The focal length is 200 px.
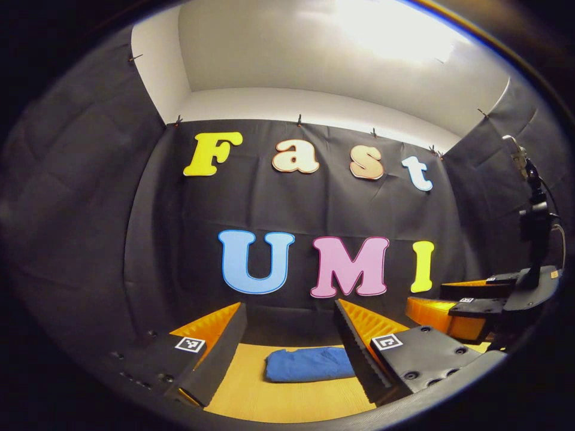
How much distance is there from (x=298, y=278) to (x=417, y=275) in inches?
23.44

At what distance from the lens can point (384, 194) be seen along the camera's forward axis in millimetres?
847

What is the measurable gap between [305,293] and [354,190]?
566 mm

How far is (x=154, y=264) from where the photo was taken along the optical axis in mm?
688

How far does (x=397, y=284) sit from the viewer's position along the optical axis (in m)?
0.726

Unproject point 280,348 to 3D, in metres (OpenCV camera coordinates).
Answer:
(-0.029, 0.654, 0.644)

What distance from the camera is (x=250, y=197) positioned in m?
0.819

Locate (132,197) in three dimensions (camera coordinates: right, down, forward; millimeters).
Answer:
(-780, -111, 729)

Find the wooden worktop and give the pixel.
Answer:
(287, 400)

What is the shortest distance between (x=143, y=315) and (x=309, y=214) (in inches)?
37.05

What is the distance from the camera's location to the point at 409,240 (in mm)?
781

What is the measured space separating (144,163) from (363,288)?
4.290ft

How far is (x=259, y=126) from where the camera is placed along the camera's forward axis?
37.22 inches

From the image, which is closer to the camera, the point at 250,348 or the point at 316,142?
the point at 250,348

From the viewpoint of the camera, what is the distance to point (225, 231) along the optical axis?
2.542ft

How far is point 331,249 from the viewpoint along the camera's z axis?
766mm

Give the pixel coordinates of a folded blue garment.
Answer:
[310,364]
